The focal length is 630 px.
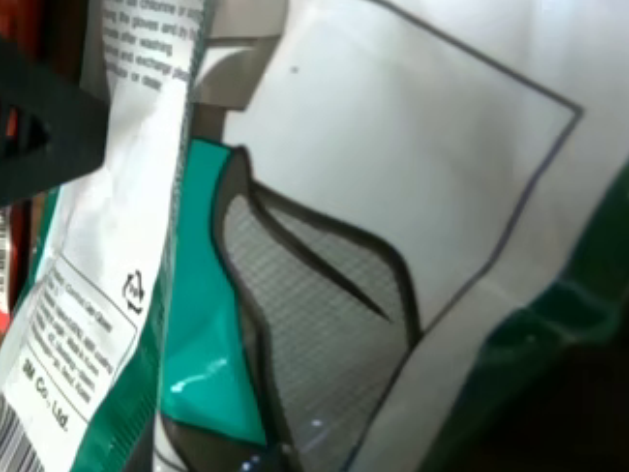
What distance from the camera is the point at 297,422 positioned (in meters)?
0.067

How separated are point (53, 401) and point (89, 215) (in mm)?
42

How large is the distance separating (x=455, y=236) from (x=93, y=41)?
99mm

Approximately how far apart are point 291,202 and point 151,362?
0.059 metres

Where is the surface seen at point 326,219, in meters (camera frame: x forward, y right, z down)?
(0.066, 0.001, -0.002)

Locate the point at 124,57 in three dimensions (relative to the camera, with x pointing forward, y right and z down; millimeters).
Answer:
(120, -38, -36)

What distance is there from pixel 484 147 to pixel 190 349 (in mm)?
37

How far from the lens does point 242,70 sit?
0.227 feet

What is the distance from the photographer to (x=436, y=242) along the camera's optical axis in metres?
0.065

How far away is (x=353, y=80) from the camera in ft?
0.213

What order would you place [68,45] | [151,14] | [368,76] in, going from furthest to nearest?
[68,45] → [151,14] → [368,76]

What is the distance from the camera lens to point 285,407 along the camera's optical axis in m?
0.067

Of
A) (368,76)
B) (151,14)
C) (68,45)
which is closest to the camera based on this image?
(368,76)

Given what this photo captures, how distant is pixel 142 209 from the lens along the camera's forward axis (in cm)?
11.7

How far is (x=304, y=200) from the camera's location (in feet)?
0.218

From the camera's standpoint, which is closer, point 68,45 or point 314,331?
point 314,331

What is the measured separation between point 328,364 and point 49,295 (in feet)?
0.300

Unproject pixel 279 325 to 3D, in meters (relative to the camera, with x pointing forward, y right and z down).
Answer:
(0.067, -0.004, 0.009)

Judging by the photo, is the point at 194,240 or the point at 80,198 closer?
the point at 194,240

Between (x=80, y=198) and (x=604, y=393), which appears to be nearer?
(x=604, y=393)

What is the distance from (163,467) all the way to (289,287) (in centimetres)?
2.5

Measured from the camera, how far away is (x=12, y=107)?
0.360 feet

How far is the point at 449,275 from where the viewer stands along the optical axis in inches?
2.57
